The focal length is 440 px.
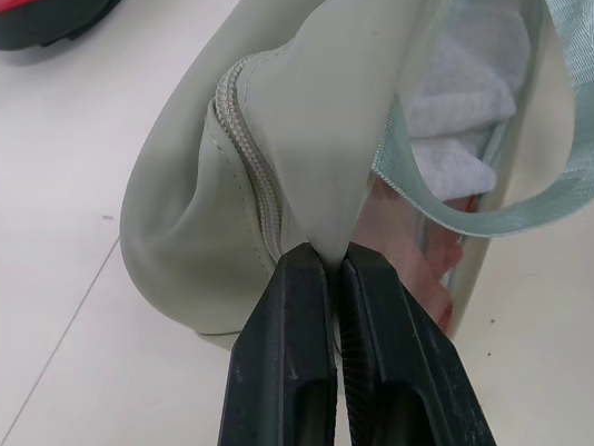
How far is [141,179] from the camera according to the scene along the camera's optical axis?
112mm

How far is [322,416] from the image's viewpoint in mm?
61

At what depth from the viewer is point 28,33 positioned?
0.39 metres

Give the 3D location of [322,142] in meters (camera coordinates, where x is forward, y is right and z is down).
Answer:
(0.088, 0.005, -0.016)

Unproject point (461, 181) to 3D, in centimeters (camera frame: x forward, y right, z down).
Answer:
(18.8, 6.9, -1.7)

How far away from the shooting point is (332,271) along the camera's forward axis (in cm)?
8.9

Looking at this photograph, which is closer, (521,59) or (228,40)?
(228,40)

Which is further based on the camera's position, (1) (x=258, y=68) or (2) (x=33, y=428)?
(2) (x=33, y=428)

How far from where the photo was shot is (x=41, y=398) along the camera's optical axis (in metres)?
0.26

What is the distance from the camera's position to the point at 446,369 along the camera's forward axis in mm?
63

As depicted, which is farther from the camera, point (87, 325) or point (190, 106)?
point (87, 325)

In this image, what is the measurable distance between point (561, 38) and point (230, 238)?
0.17 metres

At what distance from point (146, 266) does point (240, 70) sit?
0.06 meters

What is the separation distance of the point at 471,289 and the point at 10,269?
31.1cm

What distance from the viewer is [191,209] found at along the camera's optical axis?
10.8cm

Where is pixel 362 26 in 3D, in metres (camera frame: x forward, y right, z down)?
(0.094, 0.014, -0.042)

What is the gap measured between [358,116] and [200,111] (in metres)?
0.04

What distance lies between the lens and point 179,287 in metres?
0.12

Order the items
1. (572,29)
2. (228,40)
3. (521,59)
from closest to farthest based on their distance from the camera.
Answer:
1. (228,40)
2. (572,29)
3. (521,59)

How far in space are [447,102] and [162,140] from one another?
0.14 metres

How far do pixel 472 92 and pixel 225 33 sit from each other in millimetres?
129

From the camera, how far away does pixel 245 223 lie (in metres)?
0.11

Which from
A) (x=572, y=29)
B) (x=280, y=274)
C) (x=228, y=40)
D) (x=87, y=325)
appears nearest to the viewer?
(x=280, y=274)
